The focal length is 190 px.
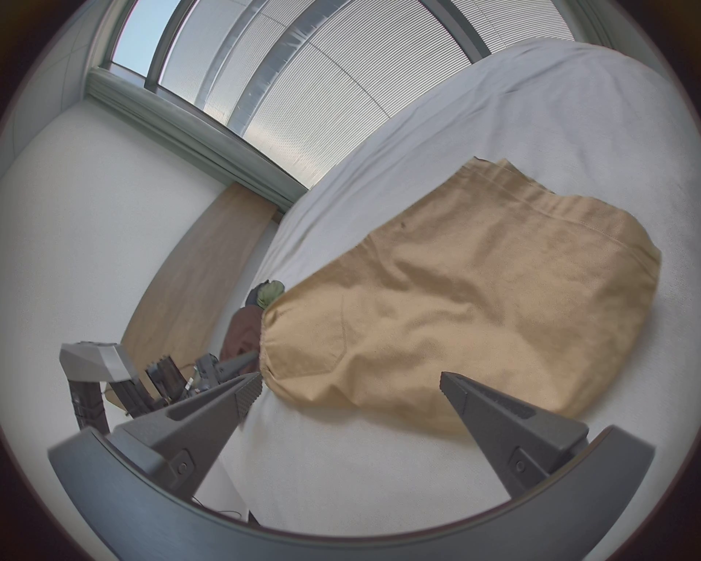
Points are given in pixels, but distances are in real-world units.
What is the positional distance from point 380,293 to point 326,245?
26.1cm

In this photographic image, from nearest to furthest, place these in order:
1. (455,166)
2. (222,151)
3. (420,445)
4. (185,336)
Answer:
(420,445) → (455,166) → (185,336) → (222,151)

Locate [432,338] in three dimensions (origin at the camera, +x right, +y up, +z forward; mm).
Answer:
(71, -50, 150)

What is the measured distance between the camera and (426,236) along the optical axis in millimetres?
209

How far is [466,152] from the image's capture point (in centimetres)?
24.1

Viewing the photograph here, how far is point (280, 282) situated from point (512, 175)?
1.921 ft

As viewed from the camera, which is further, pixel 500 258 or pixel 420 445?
pixel 500 258

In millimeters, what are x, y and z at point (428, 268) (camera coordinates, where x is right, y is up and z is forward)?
(83, 13, 193)

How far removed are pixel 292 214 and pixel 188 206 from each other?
0.704 m

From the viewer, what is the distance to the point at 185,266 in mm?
789

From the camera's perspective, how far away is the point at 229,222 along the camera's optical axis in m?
1.041

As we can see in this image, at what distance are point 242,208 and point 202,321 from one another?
0.781 m

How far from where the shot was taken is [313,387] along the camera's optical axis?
0.198 meters

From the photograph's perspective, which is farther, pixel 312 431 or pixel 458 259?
pixel 312 431

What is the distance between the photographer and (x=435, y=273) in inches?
7.35

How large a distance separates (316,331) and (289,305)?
109mm

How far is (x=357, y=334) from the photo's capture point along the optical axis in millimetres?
212

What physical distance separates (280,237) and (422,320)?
97.1cm

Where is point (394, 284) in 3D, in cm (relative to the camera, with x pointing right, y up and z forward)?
(5.3, -0.5, 22.4)

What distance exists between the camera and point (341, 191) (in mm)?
583

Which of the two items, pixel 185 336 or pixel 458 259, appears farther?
pixel 185 336

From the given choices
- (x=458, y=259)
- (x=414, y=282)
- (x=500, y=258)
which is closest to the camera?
(x=500, y=258)

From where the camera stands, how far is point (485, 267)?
0.152 meters
